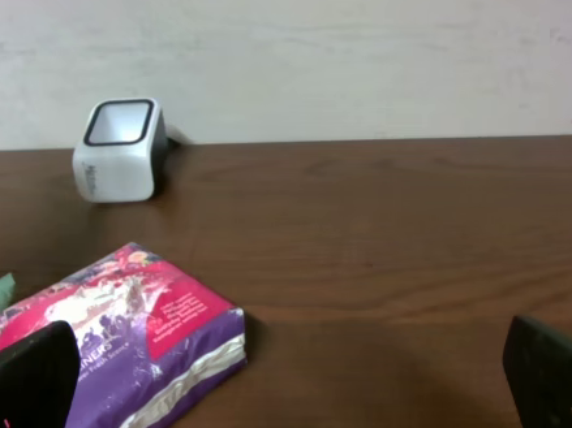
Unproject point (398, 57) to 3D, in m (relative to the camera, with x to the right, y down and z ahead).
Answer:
(0.145, -0.202, 0.541)

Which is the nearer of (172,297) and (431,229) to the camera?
(172,297)

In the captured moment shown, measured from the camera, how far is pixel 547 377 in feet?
0.268

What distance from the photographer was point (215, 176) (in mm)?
534

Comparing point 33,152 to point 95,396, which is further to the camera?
point 33,152

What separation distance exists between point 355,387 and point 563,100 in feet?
1.681

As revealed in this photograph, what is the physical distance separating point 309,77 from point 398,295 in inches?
13.21

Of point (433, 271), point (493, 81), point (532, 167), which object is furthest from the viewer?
point (493, 81)

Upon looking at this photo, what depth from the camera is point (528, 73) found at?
1.789 ft

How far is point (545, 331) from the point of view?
8.4 centimetres

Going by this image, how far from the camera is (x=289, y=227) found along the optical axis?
16.92 inches

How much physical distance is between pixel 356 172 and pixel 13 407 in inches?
18.81

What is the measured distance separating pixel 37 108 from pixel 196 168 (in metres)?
0.258

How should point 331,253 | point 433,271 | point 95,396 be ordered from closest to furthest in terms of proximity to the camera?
point 95,396 < point 433,271 < point 331,253

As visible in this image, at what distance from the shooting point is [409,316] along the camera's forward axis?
1.051ft

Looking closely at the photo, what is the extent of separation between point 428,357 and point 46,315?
0.245m

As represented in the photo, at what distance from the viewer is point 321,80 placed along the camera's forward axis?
1.838 ft

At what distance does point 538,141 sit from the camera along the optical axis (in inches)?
22.69

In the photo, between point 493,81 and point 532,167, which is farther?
point 493,81

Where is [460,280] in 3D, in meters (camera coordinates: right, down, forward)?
(0.145, 0.055, 0.351)

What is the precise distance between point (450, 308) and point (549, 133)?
0.404 m

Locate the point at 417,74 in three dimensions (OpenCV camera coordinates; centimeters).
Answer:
(17.3, -18.4, 55.1)

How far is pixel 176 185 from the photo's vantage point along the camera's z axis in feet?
1.701
